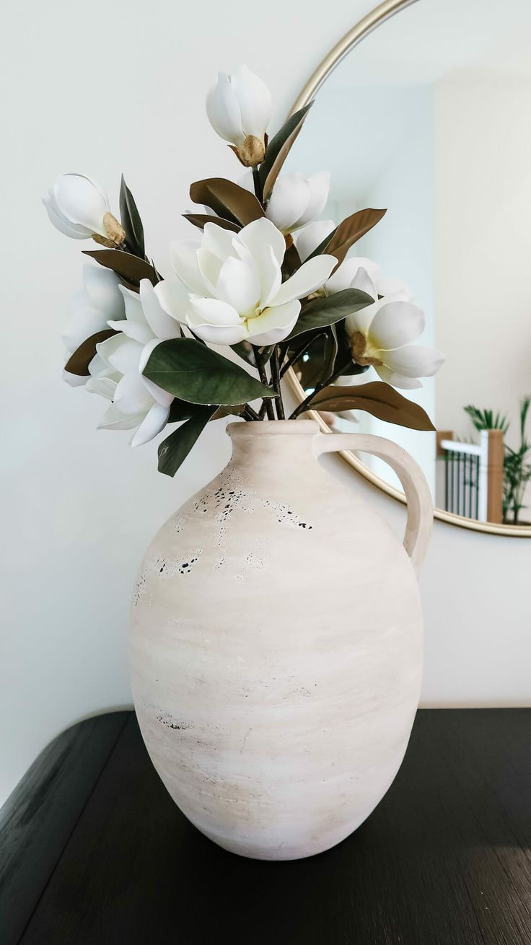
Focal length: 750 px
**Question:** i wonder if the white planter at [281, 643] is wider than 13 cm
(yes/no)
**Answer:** yes

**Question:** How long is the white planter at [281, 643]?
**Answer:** Approximately 34.2 cm.

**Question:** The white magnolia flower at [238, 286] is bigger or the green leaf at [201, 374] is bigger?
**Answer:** It's the white magnolia flower.

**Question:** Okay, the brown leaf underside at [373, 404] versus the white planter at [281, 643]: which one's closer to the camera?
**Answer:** Going with the white planter.

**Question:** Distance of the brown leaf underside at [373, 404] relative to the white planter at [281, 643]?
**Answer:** Around 24.6 cm, point to point.

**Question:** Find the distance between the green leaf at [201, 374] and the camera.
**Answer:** Approximately 56.5 cm.

